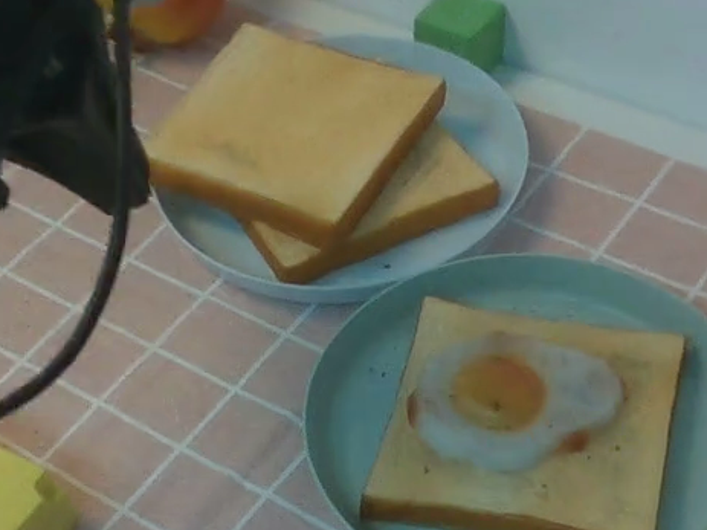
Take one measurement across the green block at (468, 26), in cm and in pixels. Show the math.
Real span ≈ 4.8 cm
Opposite edges: (425, 6), (507, 44)
Span in pixels = √((507 - 425)² + (44 - 6)²) = 90 px
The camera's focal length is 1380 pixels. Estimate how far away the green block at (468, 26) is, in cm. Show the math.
Depth = focal length × real span / span in pixels = 1380 × 4.8 / 90 = 73.6 cm
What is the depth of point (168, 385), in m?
0.64
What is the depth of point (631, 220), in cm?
67.1
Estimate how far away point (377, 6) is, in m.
0.79
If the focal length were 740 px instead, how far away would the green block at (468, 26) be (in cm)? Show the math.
Depth = focal length × real span / span in pixels = 740 × 4.8 / 90 = 39.5 cm
